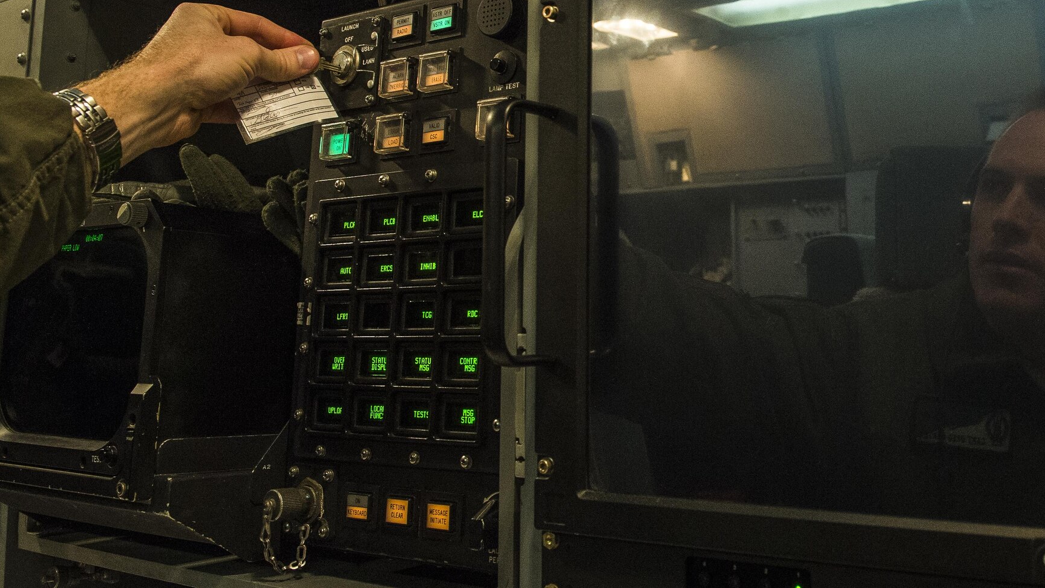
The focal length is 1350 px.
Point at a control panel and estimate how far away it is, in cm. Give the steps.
Location: (406, 278)
Opposite edges: (391, 554), (420, 2)
Size in pixels = sqrt((420 - 391)^2 + (554 - 2)^2) = 553 px
Physical size ≈ 41.7 cm
Depth = focal length * physical size / size in pixels = 1350 * 41.7 / 553 = 101.8 cm
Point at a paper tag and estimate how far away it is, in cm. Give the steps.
Location: (281, 107)
Opposite edges: (240, 115), (327, 97)
Size in pixels = sqrt((327 - 240)^2 + (115 - 97)^2) = 89 px
Physical size ≈ 6.8 cm
Depth = focal length * physical size / size in pixels = 1350 * 6.8 / 89 = 103.1 cm
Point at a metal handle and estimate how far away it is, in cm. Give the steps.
Location: (497, 232)
Opposite edges: (497, 363), (506, 101)
Size in pixels = sqrt((506 - 497)^2 + (363 - 101)^2) = 262 px
Physical size ≈ 16.3 cm
Depth = focal length * physical size / size in pixels = 1350 * 16.3 / 262 = 84.0 cm
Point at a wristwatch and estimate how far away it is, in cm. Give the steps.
Location: (95, 135)
Opposite edges: (73, 88), (113, 177)
Size in pixels = sqrt((113 - 73)^2 + (177 - 88)^2) = 98 px
Physical size ≈ 6.8 cm
Depth = focal length * physical size / size in pixels = 1350 * 6.8 / 98 = 93.7 cm
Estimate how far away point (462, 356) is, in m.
0.982
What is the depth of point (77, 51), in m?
1.270
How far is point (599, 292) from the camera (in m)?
0.859
